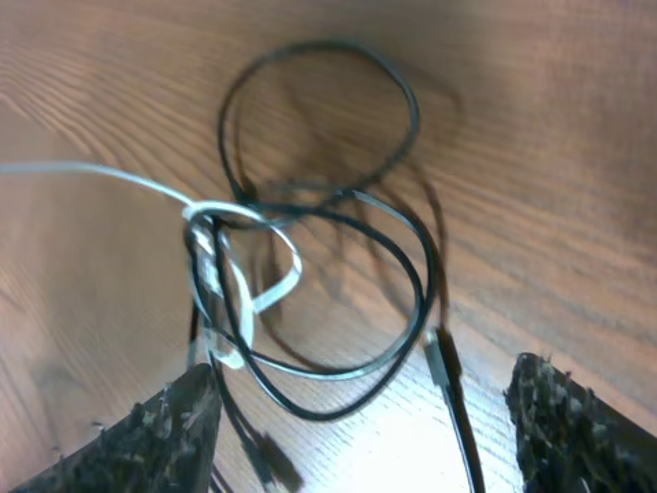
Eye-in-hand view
Query: So how far away from us is the surface at (363, 230) in this picture (centimeters)?
Result: around 26.0 centimetres
Query: Depth difference? the surface at (386, 263) vs. the surface at (463, 403). I need it in centimeters.
Result: around 3.3 centimetres
Query: How far off is the surface at (151, 156) from the surface at (643, 137) (centimeters)?
Result: around 35.4 centimetres
Query: The surface at (633, 211) and the surface at (386, 263): distance (centimeters)?
Result: around 12.1 centimetres
